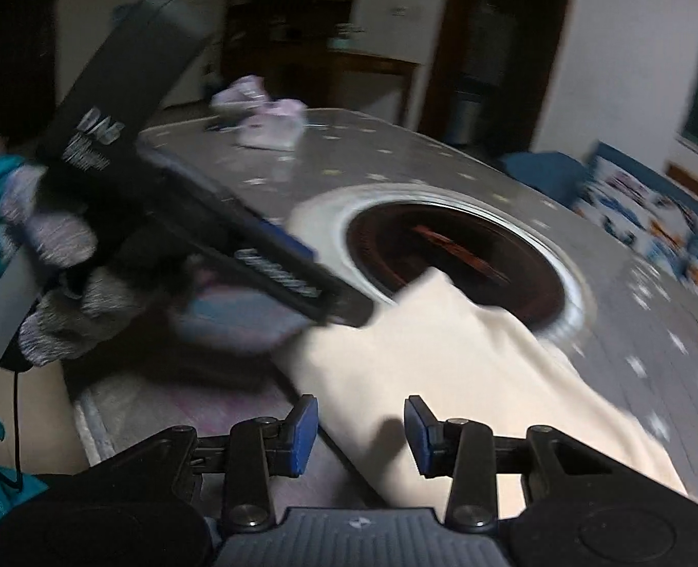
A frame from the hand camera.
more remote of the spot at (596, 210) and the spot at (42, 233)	the spot at (596, 210)
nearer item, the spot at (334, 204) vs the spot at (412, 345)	the spot at (412, 345)
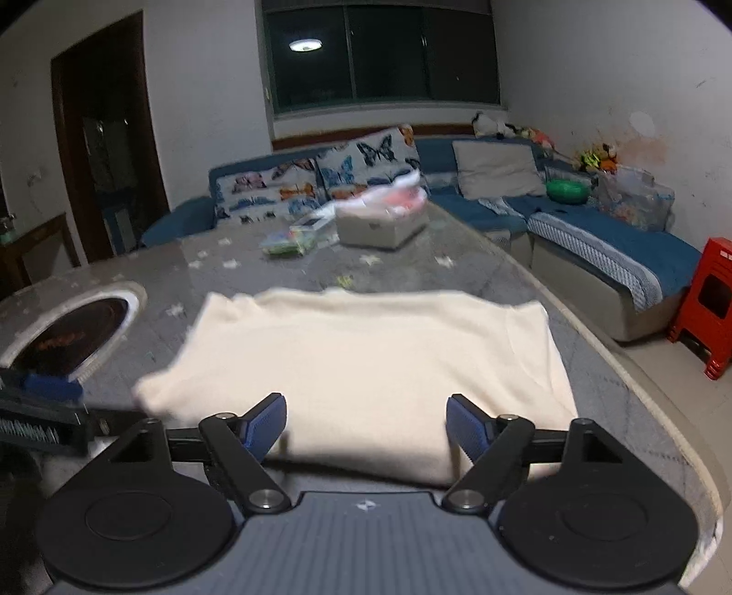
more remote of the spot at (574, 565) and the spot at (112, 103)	the spot at (112, 103)
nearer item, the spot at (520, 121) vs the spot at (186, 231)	the spot at (186, 231)
